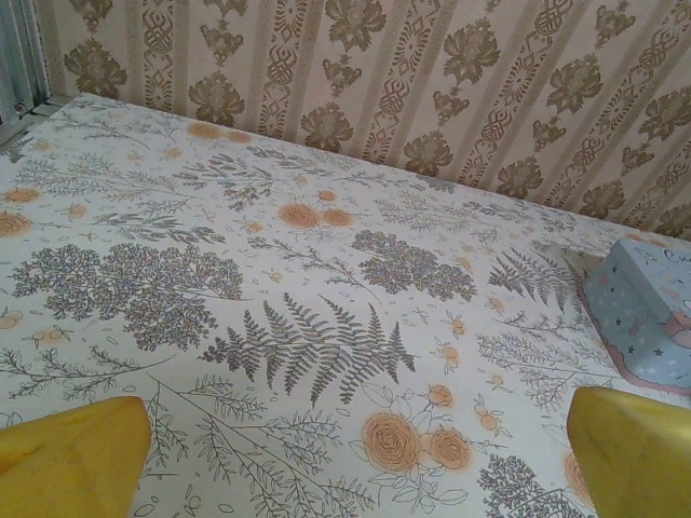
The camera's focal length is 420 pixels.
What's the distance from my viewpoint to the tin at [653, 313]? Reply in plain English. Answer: About 35.9 centimeters from the camera.
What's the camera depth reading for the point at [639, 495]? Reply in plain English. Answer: That's 7.2 centimeters.
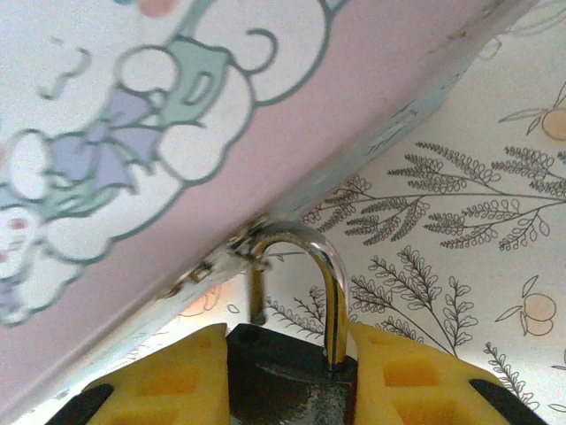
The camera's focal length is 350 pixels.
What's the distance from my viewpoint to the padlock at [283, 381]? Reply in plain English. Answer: About 7.3 centimeters from the camera.
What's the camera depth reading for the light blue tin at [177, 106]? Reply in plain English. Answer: That's 5.1 centimeters.
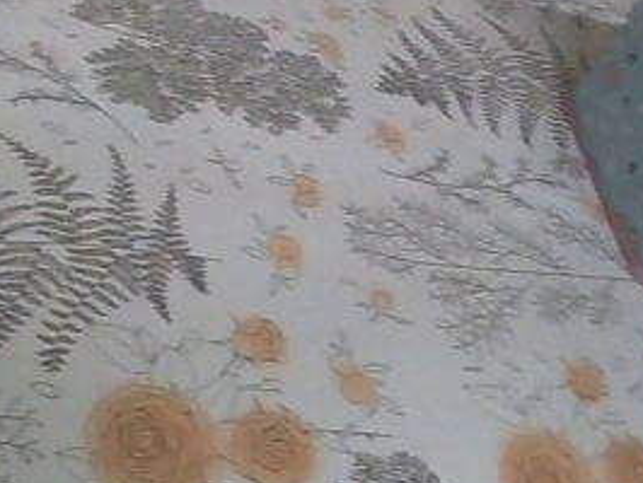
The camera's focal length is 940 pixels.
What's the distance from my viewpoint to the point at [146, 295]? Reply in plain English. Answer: About 32.9 centimeters from the camera.
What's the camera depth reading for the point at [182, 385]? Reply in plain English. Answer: That's 31.5 centimeters.
